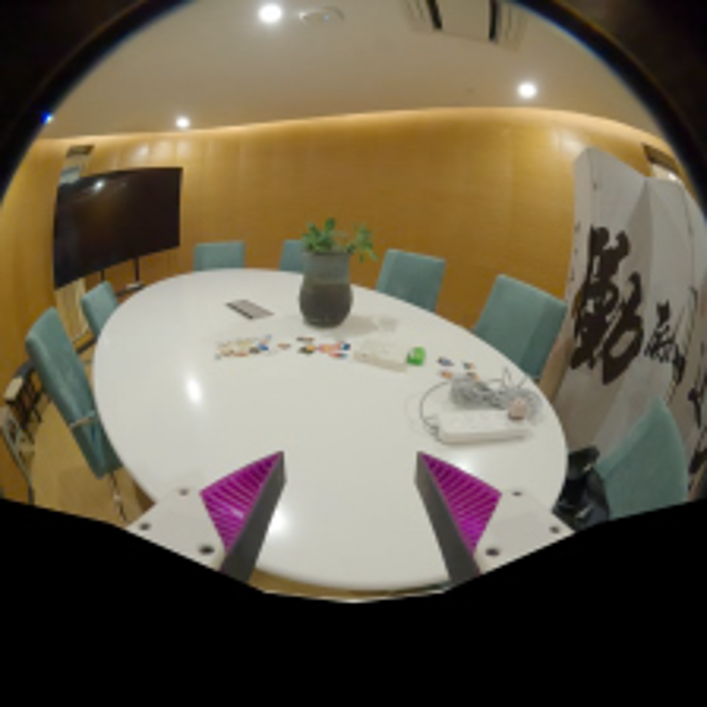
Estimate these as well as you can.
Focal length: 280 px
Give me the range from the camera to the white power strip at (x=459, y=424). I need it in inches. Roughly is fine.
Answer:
21 inches
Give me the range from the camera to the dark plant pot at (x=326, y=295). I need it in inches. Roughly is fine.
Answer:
37 inches
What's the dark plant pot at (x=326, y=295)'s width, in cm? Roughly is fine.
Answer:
18 centimeters
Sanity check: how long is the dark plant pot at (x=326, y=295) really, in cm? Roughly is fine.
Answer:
26 centimeters
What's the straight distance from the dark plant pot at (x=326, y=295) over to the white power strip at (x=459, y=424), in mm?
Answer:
620 millimeters
